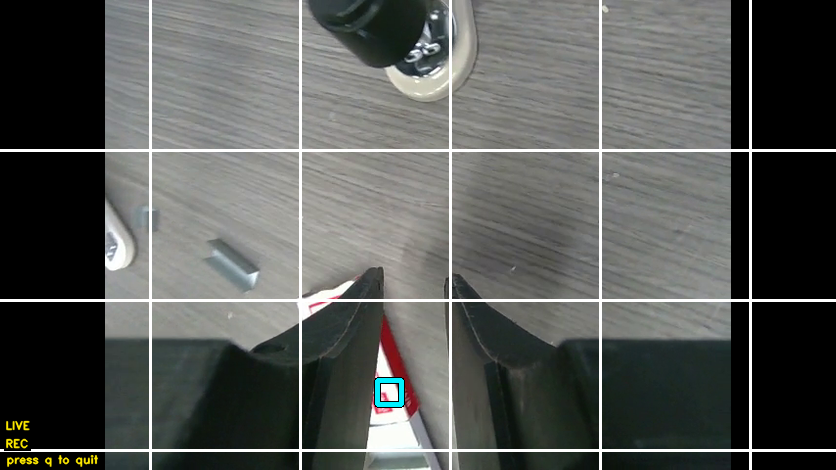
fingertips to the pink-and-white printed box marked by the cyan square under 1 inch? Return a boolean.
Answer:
False
